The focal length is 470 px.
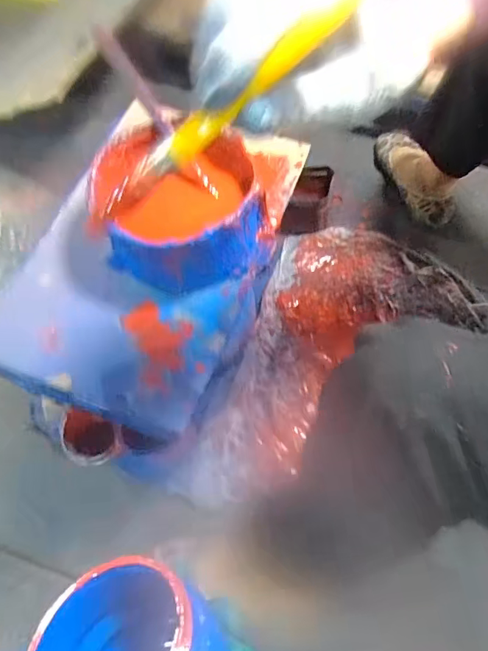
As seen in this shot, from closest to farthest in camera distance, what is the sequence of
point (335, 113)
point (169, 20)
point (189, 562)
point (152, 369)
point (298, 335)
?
point (335, 113), point (152, 369), point (189, 562), point (298, 335), point (169, 20)

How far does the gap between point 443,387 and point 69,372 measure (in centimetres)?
37.6

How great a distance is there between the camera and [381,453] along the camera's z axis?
248 millimetres

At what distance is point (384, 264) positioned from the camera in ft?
2.473

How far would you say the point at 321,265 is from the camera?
770 millimetres

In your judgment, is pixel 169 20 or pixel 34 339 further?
pixel 169 20

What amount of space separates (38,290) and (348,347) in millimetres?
432

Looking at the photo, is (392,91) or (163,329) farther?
(163,329)

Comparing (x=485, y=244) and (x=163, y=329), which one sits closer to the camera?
(x=163, y=329)

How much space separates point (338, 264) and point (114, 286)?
0.387 metres

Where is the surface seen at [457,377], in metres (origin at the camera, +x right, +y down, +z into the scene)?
(0.113, 0.027, 0.244)

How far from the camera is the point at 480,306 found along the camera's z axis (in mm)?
694

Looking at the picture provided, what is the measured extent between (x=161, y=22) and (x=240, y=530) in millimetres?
873

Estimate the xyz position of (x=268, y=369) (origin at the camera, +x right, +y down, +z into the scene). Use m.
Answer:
(0.039, 0.065, 0.705)

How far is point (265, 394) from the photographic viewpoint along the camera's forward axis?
2.271 feet

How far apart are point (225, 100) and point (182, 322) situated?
0.323 metres

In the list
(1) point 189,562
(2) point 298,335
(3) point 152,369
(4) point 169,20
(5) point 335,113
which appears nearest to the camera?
(5) point 335,113

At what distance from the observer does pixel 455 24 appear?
25.7cm

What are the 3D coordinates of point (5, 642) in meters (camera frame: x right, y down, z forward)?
(-0.290, 0.388, 0.615)

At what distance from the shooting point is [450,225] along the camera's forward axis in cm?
75.9

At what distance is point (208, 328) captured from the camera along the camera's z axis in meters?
0.504

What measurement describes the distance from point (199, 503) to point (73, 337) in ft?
0.970

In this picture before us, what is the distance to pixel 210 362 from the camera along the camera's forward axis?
0.487 metres
